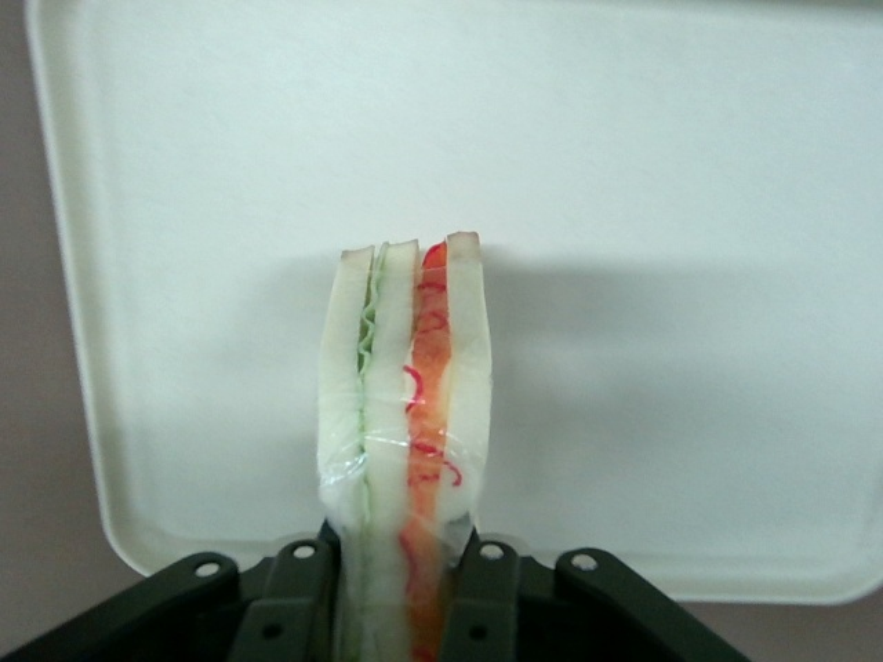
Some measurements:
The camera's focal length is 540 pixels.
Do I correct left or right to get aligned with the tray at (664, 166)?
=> right
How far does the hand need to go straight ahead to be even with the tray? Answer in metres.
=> 0.066
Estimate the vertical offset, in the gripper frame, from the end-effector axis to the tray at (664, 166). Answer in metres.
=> up: 0.111
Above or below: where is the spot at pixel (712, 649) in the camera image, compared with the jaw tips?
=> below
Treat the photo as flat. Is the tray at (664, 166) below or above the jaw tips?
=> above
